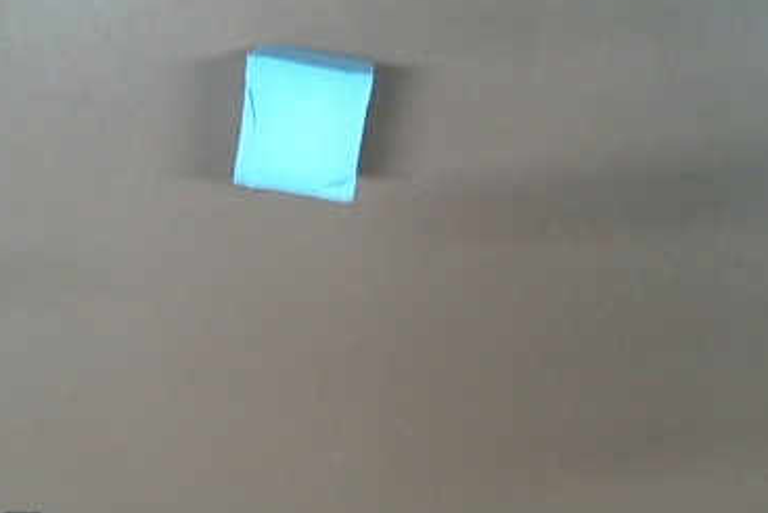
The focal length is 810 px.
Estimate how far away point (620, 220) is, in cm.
44.9
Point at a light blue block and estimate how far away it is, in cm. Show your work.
Pixel: (302, 126)
Edges: (243, 113), (363, 132)
Size in the image = √((363 − 243)² + (132 − 113)²) = 121 px
True size ≈ 5.7 cm
Depth = focal length × true size / size in the image = 810 × 5.7 / 121 = 38.2 cm
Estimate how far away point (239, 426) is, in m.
0.495
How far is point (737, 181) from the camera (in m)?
0.441
